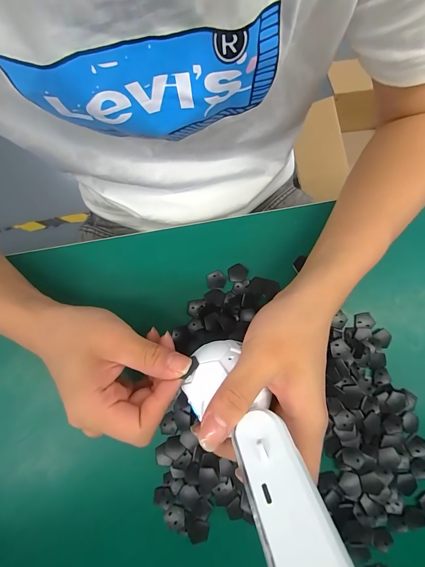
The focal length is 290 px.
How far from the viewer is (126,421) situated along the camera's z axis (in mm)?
173

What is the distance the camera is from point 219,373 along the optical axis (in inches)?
7.26

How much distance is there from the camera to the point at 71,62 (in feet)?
0.625

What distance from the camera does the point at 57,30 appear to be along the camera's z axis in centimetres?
17.4

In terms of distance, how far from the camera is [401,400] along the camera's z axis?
0.267 metres

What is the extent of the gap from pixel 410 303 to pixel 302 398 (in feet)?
0.633

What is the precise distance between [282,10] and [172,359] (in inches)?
9.64

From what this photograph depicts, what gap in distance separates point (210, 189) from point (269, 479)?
14.33 inches

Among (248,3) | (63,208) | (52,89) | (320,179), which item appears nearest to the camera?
(248,3)

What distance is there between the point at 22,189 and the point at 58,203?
11.9cm

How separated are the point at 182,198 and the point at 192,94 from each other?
192mm

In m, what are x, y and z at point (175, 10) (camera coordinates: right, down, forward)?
(-0.023, -0.166, 0.174)

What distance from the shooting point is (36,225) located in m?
1.037

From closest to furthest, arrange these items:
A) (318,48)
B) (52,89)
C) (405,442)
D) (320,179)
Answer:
(52,89) < (318,48) < (405,442) < (320,179)

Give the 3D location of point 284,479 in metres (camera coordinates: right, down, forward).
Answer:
(0.034, 0.092, 0.138)

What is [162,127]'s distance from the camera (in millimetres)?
255

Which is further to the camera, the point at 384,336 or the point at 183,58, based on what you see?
the point at 384,336

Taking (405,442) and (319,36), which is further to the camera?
(405,442)

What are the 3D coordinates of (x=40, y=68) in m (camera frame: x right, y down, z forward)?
(-0.111, -0.139, 0.187)

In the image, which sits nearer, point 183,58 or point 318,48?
point 183,58

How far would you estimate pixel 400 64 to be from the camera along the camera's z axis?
8.44 inches

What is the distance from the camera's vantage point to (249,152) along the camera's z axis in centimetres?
38.5

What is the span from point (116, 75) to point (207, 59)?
0.066 meters
